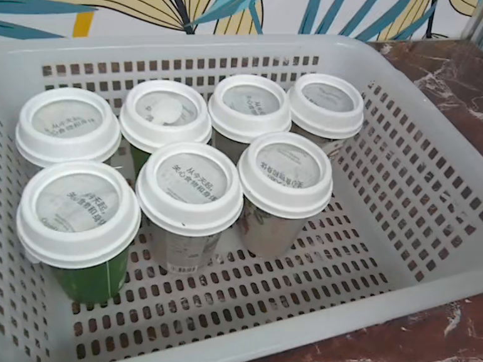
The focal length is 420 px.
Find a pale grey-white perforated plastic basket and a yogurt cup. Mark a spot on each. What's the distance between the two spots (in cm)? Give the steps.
Pale grey-white perforated plastic basket: at (423, 234), depth: about 34.7 cm
Yogurt cup: at (189, 182), depth: about 29.4 cm
Offset across the image: about 19.1 cm
Depth offset = 34.7 - 29.4 = 5.3 cm
Total distance = sqrt(offset across the image^2 + depth offset^2) = sqrt(19.1^2 + 5.3^2) = 19.8 cm
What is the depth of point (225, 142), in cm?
35.5
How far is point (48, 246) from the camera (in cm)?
24.0
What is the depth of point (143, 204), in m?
0.28
